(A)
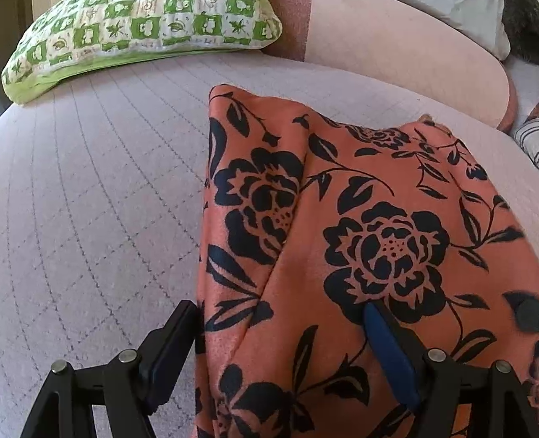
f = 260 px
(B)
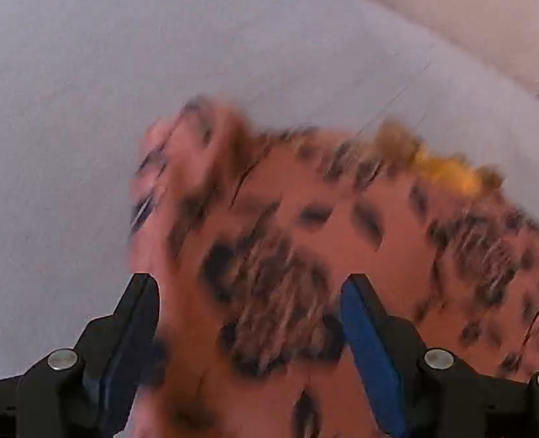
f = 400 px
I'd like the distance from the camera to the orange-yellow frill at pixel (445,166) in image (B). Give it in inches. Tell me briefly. Roughly 13.5 inches from the viewpoint.
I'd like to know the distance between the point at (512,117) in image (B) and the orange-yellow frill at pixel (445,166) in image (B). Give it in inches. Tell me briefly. ~14.0 inches
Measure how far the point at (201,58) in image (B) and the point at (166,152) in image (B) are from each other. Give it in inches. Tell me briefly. About 5.6 inches apart.
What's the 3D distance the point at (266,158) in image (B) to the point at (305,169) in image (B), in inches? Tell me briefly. That's roughly 1.1 inches.
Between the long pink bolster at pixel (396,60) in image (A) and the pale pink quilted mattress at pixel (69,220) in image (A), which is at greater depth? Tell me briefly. The more distant is the long pink bolster.
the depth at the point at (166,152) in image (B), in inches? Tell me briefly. Roughly 7.7 inches.
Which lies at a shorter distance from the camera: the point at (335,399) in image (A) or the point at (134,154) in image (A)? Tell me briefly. the point at (335,399) in image (A)
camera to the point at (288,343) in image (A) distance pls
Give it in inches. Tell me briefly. Roughly 3.9 inches from the viewpoint.
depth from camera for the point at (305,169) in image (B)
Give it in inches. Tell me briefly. Around 9.9 inches.
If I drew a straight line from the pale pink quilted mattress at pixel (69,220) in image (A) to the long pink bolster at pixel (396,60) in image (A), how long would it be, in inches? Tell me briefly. 27.9 inches
